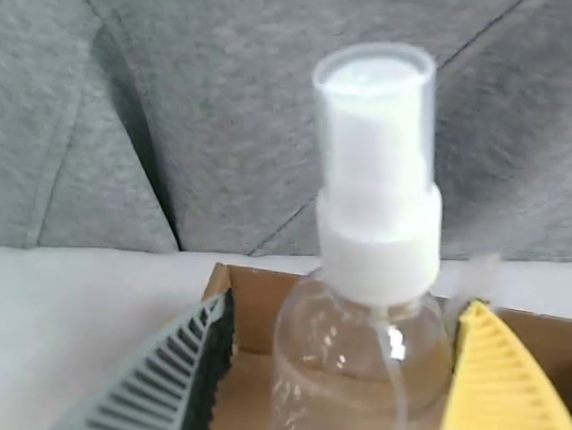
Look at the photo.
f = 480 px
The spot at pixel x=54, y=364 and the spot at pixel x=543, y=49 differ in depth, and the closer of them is the spot at pixel x=543, y=49.
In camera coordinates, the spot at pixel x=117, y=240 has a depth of 247 mm.
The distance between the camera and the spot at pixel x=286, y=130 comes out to 203 mm.
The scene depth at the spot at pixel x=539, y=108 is 191 mm.
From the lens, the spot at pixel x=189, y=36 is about 179 mm away.
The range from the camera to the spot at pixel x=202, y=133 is 206 mm.
